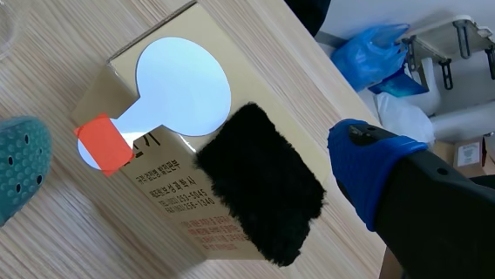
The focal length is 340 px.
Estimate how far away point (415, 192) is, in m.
0.08
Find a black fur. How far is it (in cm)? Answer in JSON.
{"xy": [261, 178], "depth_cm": 22.2}
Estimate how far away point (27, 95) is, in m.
0.26
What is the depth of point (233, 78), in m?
0.25
